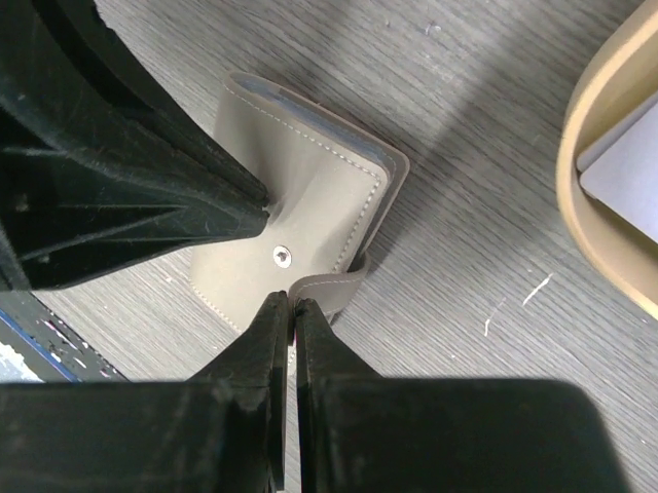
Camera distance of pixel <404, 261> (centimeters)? Maybe 18.1 cm.
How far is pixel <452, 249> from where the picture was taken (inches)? It's about 6.7 in away.
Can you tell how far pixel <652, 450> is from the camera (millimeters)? Maybe 175 mm.
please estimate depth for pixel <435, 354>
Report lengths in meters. 0.197 m, roughly.
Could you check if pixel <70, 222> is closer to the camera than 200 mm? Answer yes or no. Yes.
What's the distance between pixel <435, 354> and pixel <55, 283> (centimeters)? About 15.0 cm apart.
